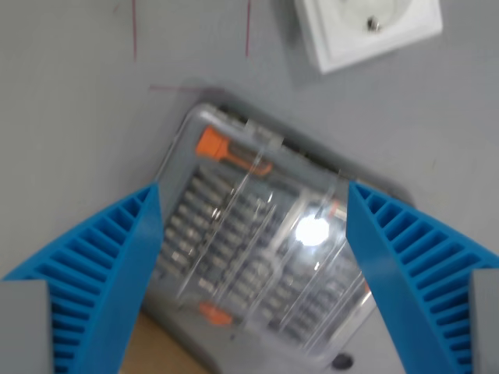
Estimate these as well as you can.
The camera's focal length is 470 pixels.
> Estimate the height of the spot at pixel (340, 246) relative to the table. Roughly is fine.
20mm
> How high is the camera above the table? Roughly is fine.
289mm
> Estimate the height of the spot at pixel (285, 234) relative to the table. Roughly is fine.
19mm
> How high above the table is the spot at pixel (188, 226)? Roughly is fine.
16mm
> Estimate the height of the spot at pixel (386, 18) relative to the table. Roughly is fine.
42mm
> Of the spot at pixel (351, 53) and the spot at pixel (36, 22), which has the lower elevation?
the spot at pixel (36, 22)
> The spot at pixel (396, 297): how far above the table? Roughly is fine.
194mm
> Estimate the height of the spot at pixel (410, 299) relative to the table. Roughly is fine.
202mm
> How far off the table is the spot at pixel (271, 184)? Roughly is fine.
17mm
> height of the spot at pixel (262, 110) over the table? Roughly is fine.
0mm
